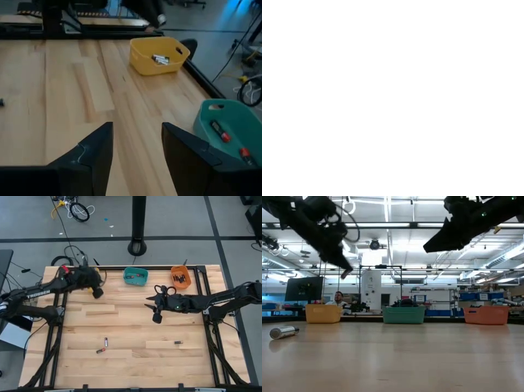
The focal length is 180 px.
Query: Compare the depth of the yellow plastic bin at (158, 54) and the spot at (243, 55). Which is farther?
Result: The spot at (243, 55)
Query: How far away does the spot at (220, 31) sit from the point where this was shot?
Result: Approx. 3.46 meters
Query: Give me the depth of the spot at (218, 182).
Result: Approx. 0.06 meters
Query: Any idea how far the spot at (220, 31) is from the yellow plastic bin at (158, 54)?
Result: Approx. 3.52 meters
